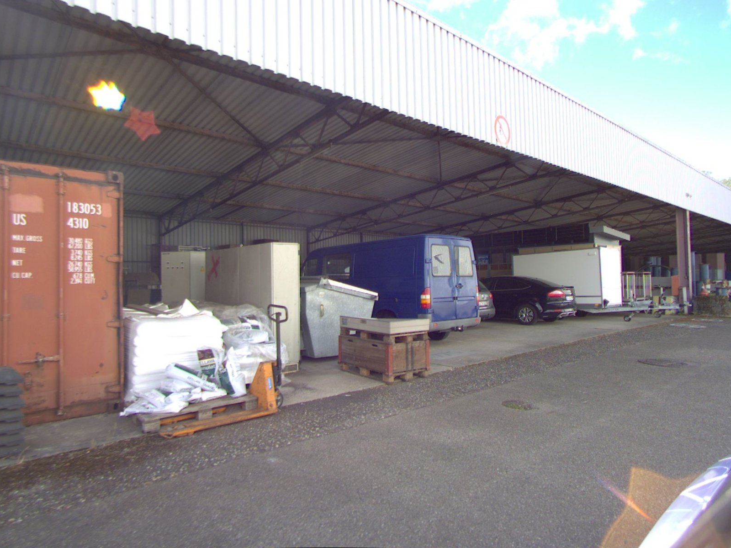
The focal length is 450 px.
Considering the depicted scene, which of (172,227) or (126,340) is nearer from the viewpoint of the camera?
(126,340)

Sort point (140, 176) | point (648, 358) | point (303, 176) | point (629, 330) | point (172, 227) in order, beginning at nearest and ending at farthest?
point (648, 358) < point (629, 330) < point (140, 176) < point (303, 176) < point (172, 227)

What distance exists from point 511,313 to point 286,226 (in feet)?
39.7

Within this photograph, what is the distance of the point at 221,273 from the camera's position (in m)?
8.27

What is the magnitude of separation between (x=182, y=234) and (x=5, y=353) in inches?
607

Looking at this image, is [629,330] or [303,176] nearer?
[629,330]

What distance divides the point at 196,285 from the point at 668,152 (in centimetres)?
1609

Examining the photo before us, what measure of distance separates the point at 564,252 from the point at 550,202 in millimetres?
6742

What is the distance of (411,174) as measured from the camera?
16.0 m

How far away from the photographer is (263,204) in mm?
18157

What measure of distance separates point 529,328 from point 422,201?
676 centimetres

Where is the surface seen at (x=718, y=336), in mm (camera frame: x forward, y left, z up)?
(11384, -8296, -1421)

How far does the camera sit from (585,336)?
11.2 meters

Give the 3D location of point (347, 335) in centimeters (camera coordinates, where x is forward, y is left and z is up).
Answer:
(709, 28, -92)

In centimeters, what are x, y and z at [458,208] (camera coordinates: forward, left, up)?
(2261, -452, 312)

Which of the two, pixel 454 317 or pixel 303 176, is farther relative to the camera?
pixel 303 176

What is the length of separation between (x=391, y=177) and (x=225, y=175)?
5941mm

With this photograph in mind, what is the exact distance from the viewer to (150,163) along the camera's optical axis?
1251 cm

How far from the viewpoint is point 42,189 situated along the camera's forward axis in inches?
174

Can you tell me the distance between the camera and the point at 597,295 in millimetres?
15316

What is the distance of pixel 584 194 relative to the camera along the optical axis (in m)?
22.4

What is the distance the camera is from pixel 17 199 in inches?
168

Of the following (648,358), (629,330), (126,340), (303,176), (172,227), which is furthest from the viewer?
(172,227)
